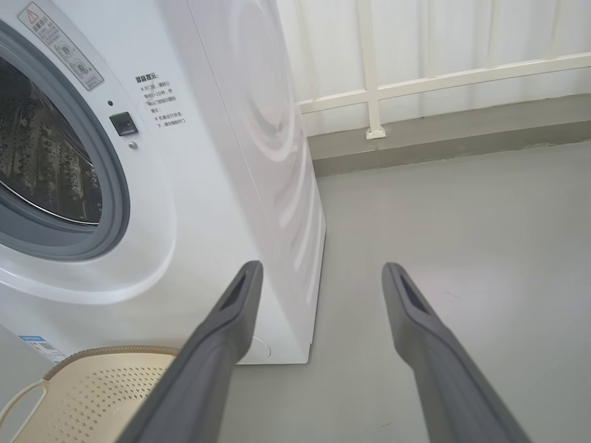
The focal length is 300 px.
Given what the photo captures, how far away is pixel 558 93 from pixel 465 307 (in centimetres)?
96.7

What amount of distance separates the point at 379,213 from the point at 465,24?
646 millimetres

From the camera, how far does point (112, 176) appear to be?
344 millimetres

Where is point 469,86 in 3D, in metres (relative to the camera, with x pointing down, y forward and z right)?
(-0.473, 1.001, 0.607)

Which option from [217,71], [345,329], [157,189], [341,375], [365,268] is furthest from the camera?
[365,268]

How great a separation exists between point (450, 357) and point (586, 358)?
0.543m

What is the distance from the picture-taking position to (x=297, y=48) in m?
0.948

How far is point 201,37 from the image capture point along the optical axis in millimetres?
273

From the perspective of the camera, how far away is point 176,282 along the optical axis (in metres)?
0.411

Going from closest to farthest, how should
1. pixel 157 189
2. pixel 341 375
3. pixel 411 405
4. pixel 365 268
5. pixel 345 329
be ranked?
pixel 157 189 → pixel 411 405 → pixel 341 375 → pixel 345 329 → pixel 365 268

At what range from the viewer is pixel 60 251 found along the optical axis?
442mm

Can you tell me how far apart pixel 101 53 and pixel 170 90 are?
0.061 meters

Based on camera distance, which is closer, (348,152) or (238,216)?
(238,216)

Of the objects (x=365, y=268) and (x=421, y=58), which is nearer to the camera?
(x=365, y=268)

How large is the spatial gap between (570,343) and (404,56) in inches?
34.87

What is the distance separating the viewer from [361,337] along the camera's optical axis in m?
0.535

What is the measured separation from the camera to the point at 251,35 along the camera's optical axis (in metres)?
0.388

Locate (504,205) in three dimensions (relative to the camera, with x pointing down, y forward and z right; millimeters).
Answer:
(-41, 717, 524)

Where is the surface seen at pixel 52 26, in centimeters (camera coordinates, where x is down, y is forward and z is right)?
(-16.9, 25.8, -21.1)

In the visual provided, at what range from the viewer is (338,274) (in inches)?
26.42

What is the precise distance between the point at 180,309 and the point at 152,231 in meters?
0.134

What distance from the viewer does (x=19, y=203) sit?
0.476 m

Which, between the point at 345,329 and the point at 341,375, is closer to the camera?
the point at 341,375
